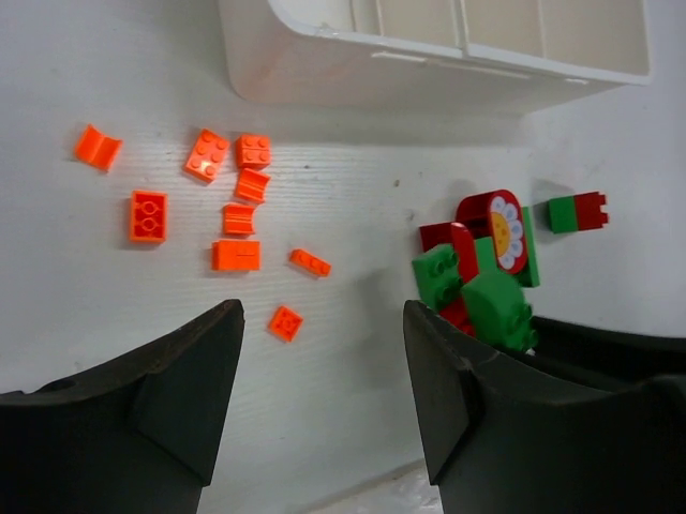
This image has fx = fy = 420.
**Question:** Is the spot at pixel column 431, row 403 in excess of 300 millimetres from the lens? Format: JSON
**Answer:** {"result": false}

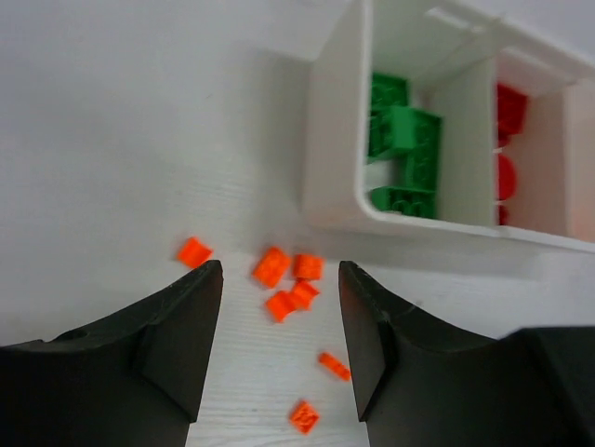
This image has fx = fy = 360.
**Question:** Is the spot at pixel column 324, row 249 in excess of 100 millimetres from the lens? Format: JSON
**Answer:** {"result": true}

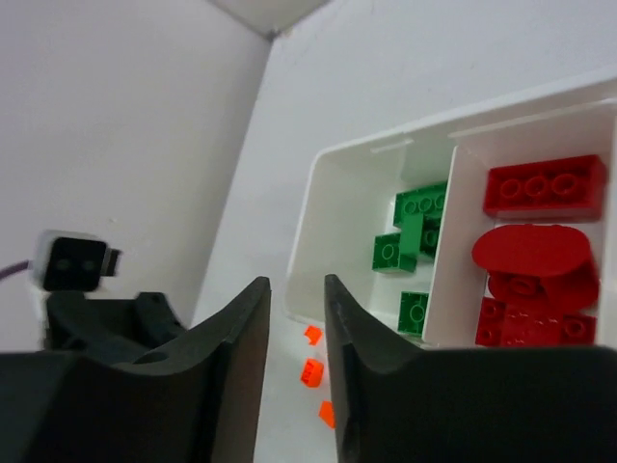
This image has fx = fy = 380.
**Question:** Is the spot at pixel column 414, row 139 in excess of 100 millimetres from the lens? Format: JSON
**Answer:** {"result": true}

